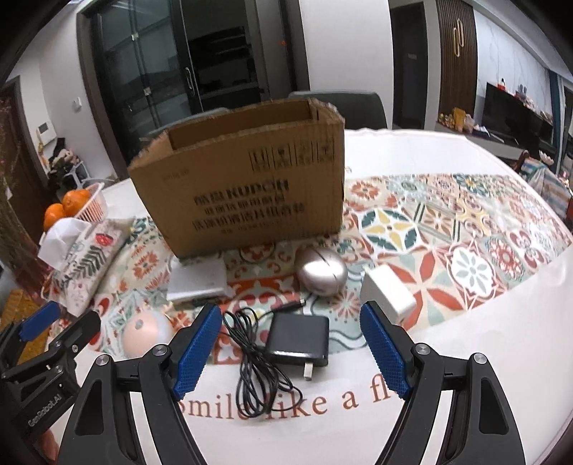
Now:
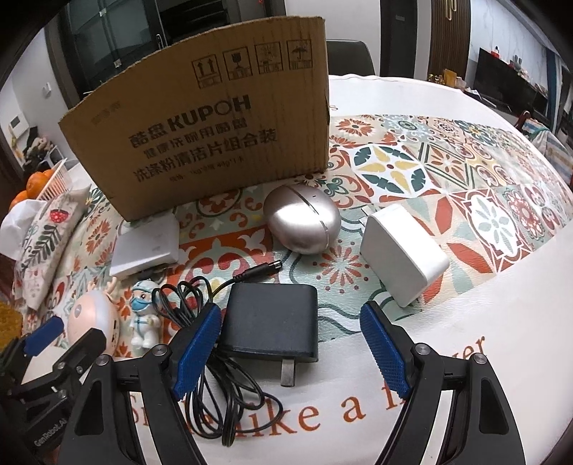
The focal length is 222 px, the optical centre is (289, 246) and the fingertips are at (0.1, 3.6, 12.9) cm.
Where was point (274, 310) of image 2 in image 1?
[302, 330]
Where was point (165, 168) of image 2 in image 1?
[219, 223]
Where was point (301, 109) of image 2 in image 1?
[324, 190]
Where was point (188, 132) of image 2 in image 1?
[240, 200]
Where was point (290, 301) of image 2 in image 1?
[310, 325]
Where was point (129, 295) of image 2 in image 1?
[182, 316]
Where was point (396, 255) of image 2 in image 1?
[381, 299]
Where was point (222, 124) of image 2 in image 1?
[266, 197]
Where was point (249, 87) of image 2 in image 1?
[288, 174]
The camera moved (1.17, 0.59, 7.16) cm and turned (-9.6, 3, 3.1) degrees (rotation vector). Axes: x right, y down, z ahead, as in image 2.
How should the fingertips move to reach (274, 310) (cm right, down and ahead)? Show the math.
Same point in image 1: (302, 330)
Lens distortion: too large to triangulate
Estimated depth ≈ 11.1 cm
Right of the camera = (x - centre x) · depth / focal length = (274 - 289) · 11.1 / 222 = -0.8 cm
Down from the camera = (y - centre y) · depth / focal length = (310 - 246) · 11.1 / 222 = 3.2 cm
From the fingertips = (right, down, depth) - fingertips = (-0.8, 3.2, 11.1) - (0.1, 3.6, 12.9) = (-0.9, -0.4, -1.8) cm
Between the fingers? yes
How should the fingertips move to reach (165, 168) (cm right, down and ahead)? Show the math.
Same point in image 1: (219, 223)
Lens distortion: too large to triangulate
Estimated depth ≈ 16.1 cm
Right of the camera ≈ -10.8 cm
Down from the camera ≈ -6.8 cm
From the fingertips = (right, down, depth) - fingertips = (-10.8, -6.8, 16.1) - (0.1, 3.6, 12.9) = (-10.9, -10.4, 3.2) cm
Between the fingers? no
